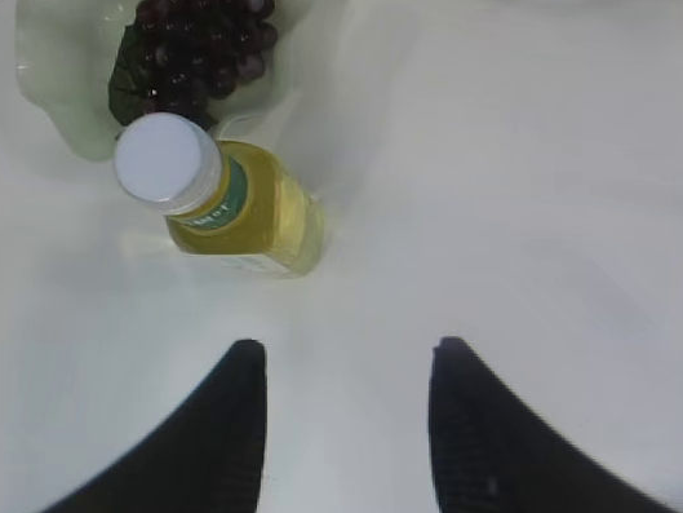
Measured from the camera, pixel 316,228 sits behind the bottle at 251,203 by 11 cm.
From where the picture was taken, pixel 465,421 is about 9 cm away.
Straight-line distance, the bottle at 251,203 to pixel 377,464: 21 cm.
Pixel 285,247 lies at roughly 36 cm from the camera.
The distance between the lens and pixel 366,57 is 47 cm.
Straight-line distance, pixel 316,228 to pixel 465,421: 34 cm.
